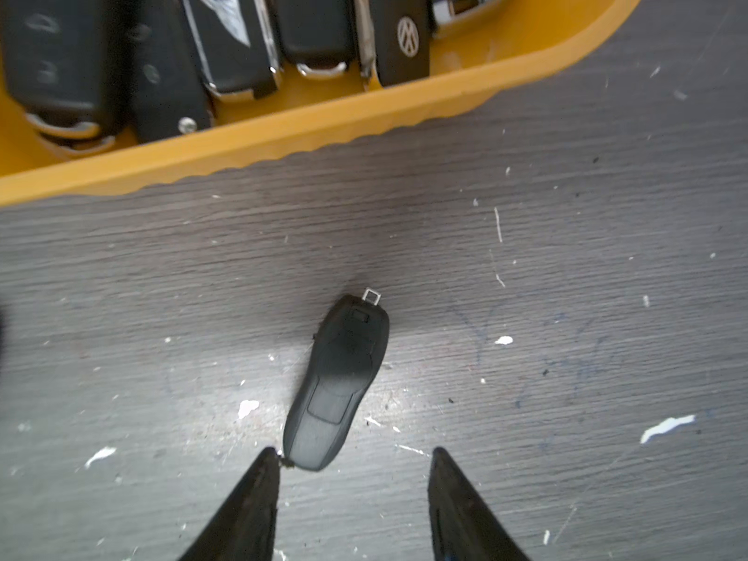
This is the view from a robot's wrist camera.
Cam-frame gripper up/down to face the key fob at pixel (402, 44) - up
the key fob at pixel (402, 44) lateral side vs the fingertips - right
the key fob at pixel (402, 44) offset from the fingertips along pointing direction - 80 mm
